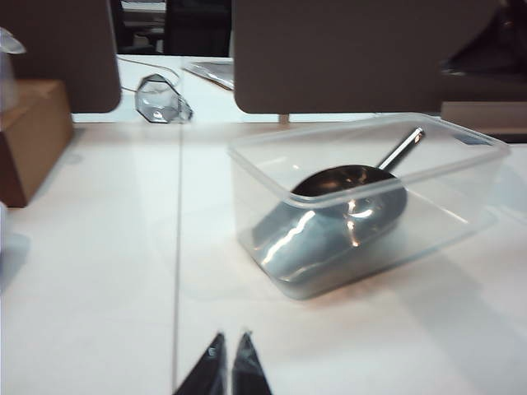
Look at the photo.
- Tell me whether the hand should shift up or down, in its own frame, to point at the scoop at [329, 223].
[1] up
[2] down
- [2]
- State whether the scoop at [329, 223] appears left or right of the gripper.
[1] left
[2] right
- [2]
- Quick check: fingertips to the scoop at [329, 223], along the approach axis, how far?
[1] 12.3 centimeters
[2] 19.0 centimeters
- [2]
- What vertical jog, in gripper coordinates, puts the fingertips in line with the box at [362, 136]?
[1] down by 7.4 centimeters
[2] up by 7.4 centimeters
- [1]
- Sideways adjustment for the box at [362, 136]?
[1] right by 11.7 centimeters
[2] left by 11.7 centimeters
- [1]
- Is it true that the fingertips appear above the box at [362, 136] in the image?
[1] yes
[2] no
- [2]
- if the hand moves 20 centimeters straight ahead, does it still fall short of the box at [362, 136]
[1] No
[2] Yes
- [2]
